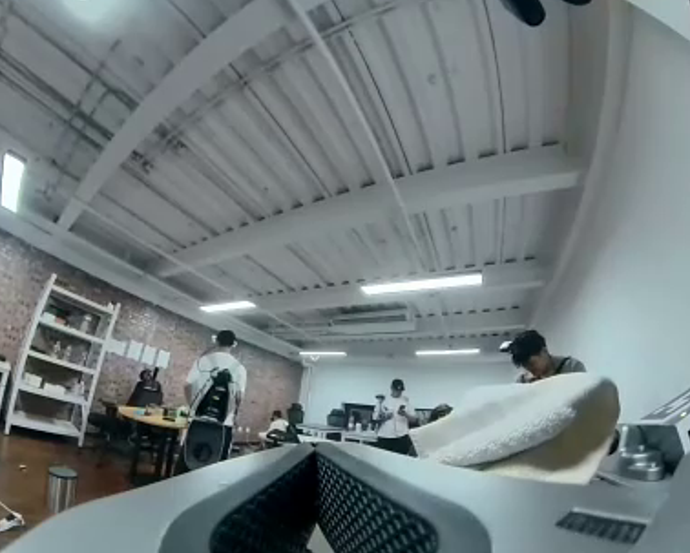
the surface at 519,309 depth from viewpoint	4.46 m
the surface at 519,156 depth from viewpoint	1.86 m
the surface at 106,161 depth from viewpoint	1.70 m
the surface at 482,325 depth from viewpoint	4.66 m
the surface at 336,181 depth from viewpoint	2.38 m
